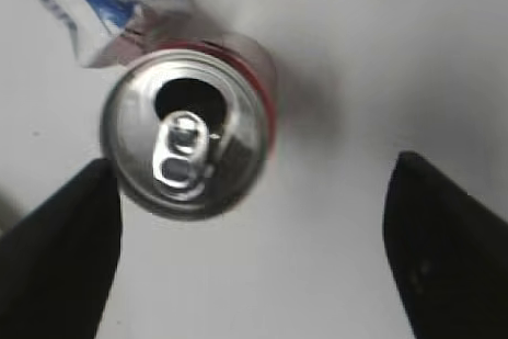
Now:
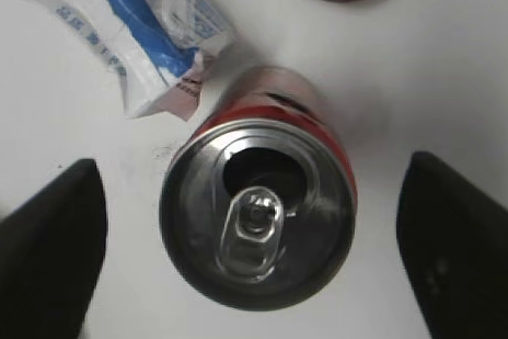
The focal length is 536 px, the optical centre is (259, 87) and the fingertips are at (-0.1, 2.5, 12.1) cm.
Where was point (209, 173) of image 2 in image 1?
[142, 99]
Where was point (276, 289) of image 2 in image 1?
[205, 205]
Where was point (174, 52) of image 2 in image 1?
[115, 4]
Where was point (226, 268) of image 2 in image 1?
[158, 182]
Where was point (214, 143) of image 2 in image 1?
[145, 73]
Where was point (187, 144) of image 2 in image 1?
[122, 74]
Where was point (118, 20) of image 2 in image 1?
out of view
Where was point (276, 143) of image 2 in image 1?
[201, 74]
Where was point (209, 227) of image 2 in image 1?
[143, 147]
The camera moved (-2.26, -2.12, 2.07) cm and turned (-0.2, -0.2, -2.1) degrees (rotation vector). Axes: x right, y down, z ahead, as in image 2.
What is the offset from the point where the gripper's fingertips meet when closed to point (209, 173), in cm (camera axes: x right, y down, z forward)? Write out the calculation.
Match in image 1: (142, 99)
Lens distortion: small
Without the rotation = (142, 99) rotated by (0.2, 0.2, 2.1) degrees = (144, 93)
Parallax in y = 93 - 173 = -80 px
Pixels from centre = 93 - 87 = 6 px
Depth = (focal length × move down - pixels from centre × move ahead) / parallax = (536 × (-2.12) - 6 × 2.07) / (-80) = (-1136.32 - 12.42) / (-80) = -1148.74 / (-80) = 14.4 cm
Right of the camera = (x - centre x) × depth / focal length = (209 - 259) × 14.4 / 536 = -1.3 cm
Down from the camera = (y - centre y) × depth / focal length = (173 - 87) × 14.4 / 536 = 2.3 cm
From the fingertips = (right, down, depth) - fingertips = (-1.3, 2.3, 14.4) - (-0.1, 2.5, 12.1) = (-1.2, -0.2, 2.3) cm
Between the fingers? no
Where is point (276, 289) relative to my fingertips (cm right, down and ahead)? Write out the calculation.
Match in image 1: (205, 205)
Lens distortion: small
Without the rotation = (205, 205) rotated by (0.2, 0.2, 2.1) degrees = (203, 201)
Parallax in y = 201 - 289 = -88 px
Pixels from centre = 201 - 87 = 114 px
Depth = (focal length × move down - pixels from centre × move ahead) / parallax = (536 × (-2.12) - 114 × 2.07) / (-88) = (-1136.32 - 235.98) / (-88) = -1372.3 / (-88) = 15.6 cm
Right of the camera = (x - centre x) × depth / focal length = (276 - 259) × 15.6 / 536 = 0.5 cm
Down from the camera = (y - centre y) × depth / focal length = (289 - 87) × 15.6 / 536 = 5.9 cm
From the fingertips = (right, down, depth) - fingertips = (0.5, 5.9, 15.6) - (-0.1, 2.5, 12.1) = (0.6, 3.4, 3.5) cm
Between the fingers? no
